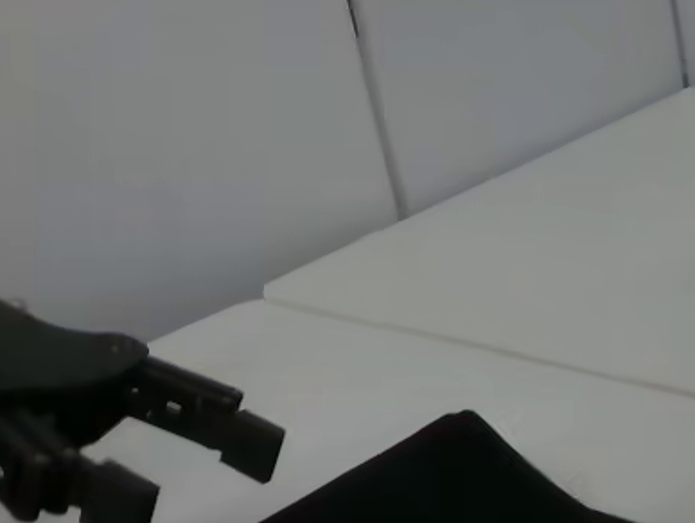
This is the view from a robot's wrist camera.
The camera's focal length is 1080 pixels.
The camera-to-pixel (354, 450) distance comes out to five hundred seventy-one millimetres.
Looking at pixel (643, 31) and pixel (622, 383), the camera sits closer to pixel (622, 383).
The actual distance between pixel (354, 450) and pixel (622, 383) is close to one hundred forty-two millimetres.
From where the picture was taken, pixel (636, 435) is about five hundred sixteen millimetres away.
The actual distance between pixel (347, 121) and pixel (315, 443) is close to four hundred twenty-eight millimetres.
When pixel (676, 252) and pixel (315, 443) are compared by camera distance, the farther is pixel (676, 252).
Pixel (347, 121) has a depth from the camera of nine hundred fifty-four millimetres.
